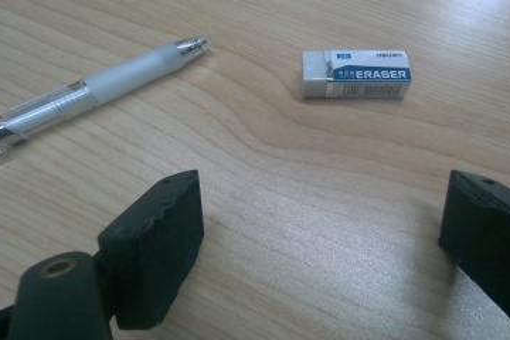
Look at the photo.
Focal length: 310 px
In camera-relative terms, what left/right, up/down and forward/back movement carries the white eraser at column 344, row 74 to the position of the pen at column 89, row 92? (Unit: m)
left: 0.10; down: 0.01; back: 0.00
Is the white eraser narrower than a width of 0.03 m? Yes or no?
Yes
